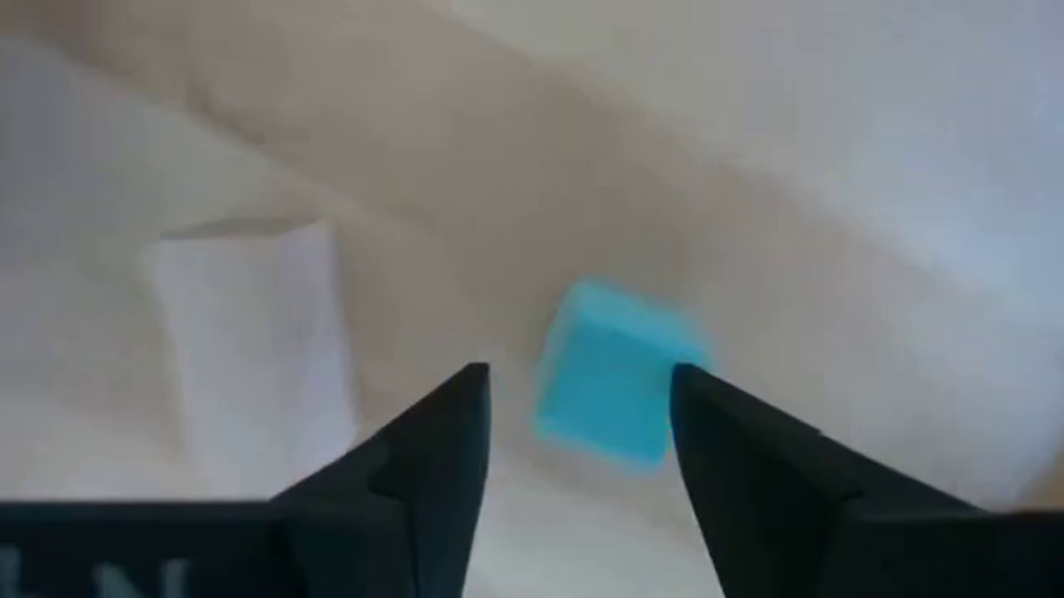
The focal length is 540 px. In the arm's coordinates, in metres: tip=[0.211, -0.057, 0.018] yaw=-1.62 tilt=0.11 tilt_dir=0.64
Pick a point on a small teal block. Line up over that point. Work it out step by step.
Small teal block: at (622, 338)
Spot straight below the gripper: (583, 372)
Offset right in the image ≈ 0.008 m
Offset up in the image ≈ 0.008 m
Image right, in the arm's axes = (cos(yaw), sin(yaw)) = (cos(-1.62), sin(-1.62)) = (-0.049, -0.999)
Image up, in the arm's axes = (-sin(yaw), cos(yaw)) = (0.999, -0.049)
Move = offset right × image right + offset up × image up = 0.008 × (-0.049, -0.999) + 0.008 × (0.999, -0.049) = (0.008, -0.008) m
Target = tip + move = (0.211, -0.057) + (0.008, -0.008) = (0.219, -0.065) m
Length of the move = √(0.008² + (-0.008)²) = 0.011 m
Lined up before moving (within 0.02 m)? 0.011 < 0.02, so yes
